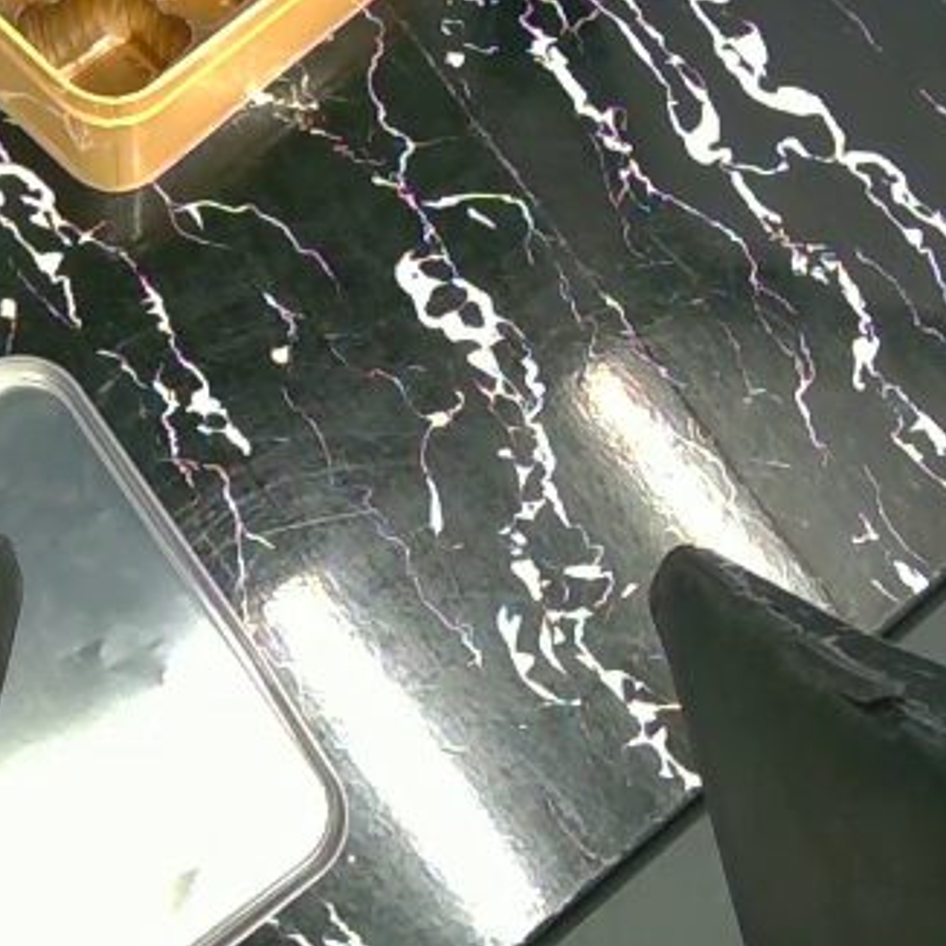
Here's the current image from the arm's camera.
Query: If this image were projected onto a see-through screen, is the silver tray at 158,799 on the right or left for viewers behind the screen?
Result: Right.
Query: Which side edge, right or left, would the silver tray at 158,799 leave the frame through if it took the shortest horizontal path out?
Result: Left.
